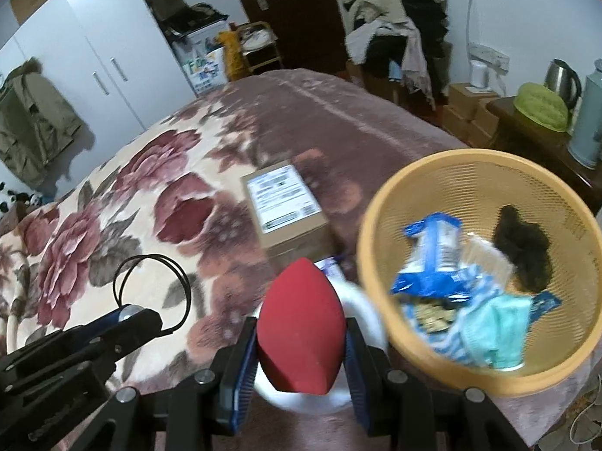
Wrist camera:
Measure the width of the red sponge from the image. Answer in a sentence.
It measures about 36mm.
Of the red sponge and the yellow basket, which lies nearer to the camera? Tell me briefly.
The red sponge, it seems.
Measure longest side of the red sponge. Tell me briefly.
Probably 57mm.
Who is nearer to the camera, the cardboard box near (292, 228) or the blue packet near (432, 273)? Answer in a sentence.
The closer one is the blue packet.
